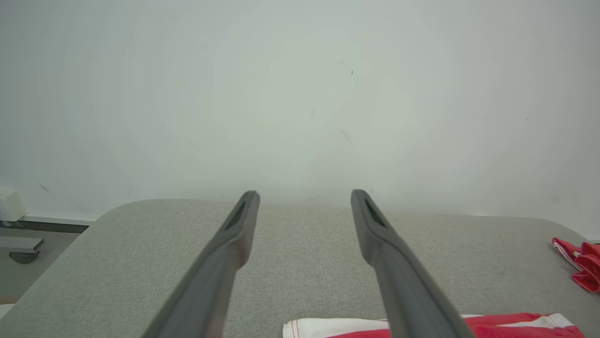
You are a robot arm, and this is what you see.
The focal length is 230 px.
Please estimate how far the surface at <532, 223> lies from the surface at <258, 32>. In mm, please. Measured point to point, the surface at <532, 223> and the surface at <258, 32> are 777 millimeters apart.
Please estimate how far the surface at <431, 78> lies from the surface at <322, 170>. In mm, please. Measured point to point, the surface at <431, 78> and the surface at <322, 170> are 371 millimeters apart.
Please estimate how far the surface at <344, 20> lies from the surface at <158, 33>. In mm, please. Measured point to point, the surface at <344, 20> and the surface at <158, 33> are 402 millimeters apart.
